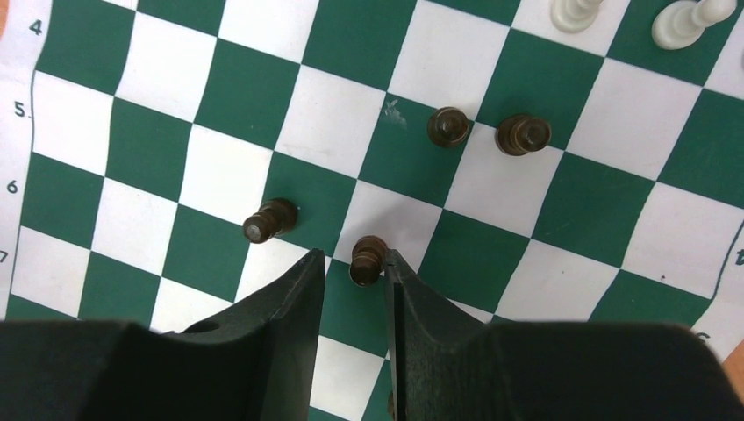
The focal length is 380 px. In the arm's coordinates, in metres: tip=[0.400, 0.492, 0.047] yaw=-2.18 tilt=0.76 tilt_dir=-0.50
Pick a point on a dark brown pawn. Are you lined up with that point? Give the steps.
Dark brown pawn: at (272, 221)
Where the gripper would land if lowered vertically: (353, 258)
Offset right in the picture: about -0.030 m
Offset up in the picture: about 0.015 m
Picture right, in the arm's axes = (cos(yaw), sin(yaw)) = (cos(-2.18), sin(-2.18)) = (-0.572, -0.820)
Picture up, in the arm's axes = (-sin(yaw), cos(yaw)) = (0.820, -0.572)
Move = offset right * picture right + offset up * picture up = -0.030 * (-0.572, -0.820) + 0.015 * (0.820, -0.572) = (0.029, 0.016) m
New position = tip + move = (0.400, 0.492) + (0.029, 0.016) = (0.429, 0.508) m
Distance to move = sqrt(0.029^2 + 0.016^2) = 0.033 m
Lined up (within 0.02 m)? 0.033 >= 0.02, so no
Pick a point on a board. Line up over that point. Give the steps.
Board: at (192, 109)
Where the gripper would land if lowered vertically: (353, 258)
Offset right in the picture: about -0.071 m
Offset up in the picture: about 0.060 m
Picture right, in the arm's axes = (cos(yaw), sin(yaw)) = (cos(-2.18), sin(-2.18)) = (-0.572, -0.820)
Picture up, in the arm's axes = (-sin(yaw), cos(yaw)) = (0.820, -0.572)
Move = offset right * picture right + offset up * picture up = -0.071 * (-0.572, -0.820) + 0.060 * (0.820, -0.572) = (0.090, 0.024) m
New position = tip + move = (0.400, 0.492) + (0.090, 0.024) = (0.490, 0.516) m
Distance to move = sqrt(0.090^2 + 0.024^2) = 0.093 m
Lined up before moving (within 0.02 m)? 0.093 >= 0.02, so no
